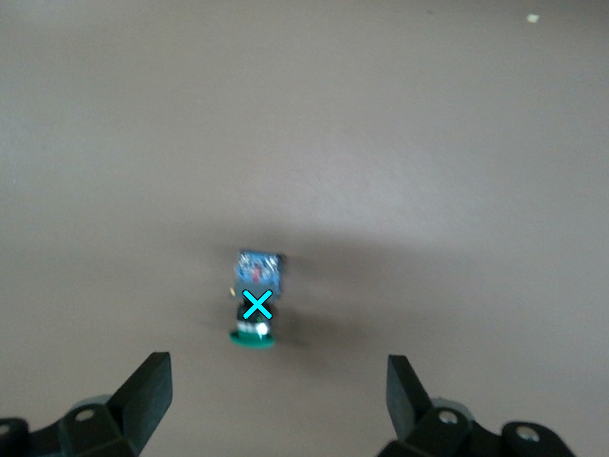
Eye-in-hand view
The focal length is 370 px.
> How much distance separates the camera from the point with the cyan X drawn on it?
306 mm
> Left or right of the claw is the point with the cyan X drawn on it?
left
